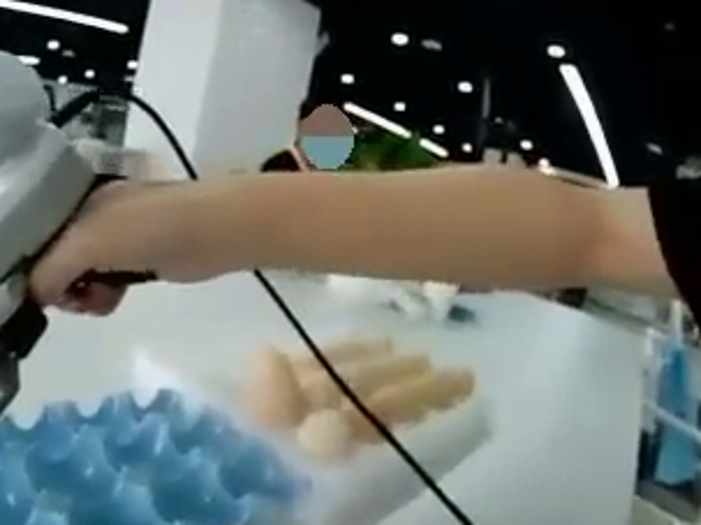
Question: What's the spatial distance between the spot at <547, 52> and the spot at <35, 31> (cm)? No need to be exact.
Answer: 569

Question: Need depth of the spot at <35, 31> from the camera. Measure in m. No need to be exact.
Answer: 4.71

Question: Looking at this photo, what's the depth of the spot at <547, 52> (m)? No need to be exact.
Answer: 3.95

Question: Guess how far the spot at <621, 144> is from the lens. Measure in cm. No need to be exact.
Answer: 517

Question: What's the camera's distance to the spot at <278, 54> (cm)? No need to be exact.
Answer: 370

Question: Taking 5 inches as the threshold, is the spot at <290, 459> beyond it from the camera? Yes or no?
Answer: yes

